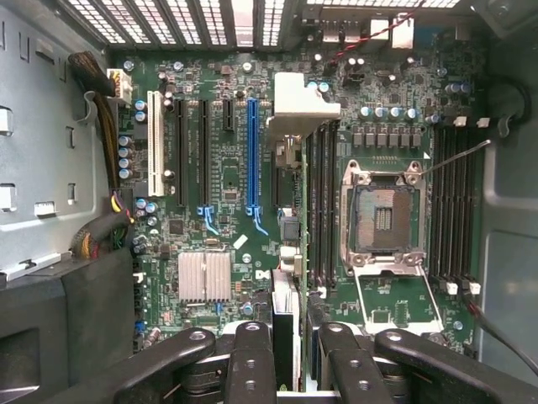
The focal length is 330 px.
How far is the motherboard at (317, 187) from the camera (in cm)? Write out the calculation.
Actual size ~ 31.7 cm
Edges: (122, 182), (480, 192)
Size in pixels = sqrt((480 - 122)**2 + (192 - 182)**2) = 358 px
Depth = focal length * actual size / size in pixels = 330 * 31.7 / 358 = 29.2 cm
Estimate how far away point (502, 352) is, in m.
0.274
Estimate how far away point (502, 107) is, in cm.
27.7
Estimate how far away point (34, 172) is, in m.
0.186
